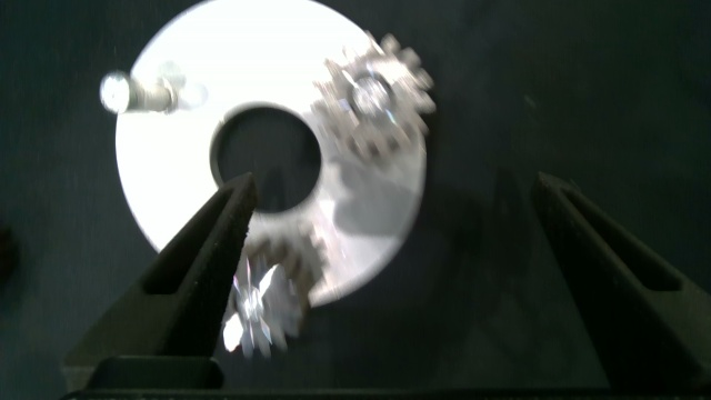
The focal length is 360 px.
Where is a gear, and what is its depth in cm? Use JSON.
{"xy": [371, 107], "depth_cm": 13.2}
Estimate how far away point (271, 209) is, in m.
0.168
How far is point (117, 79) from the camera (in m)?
0.130
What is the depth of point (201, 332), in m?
0.082
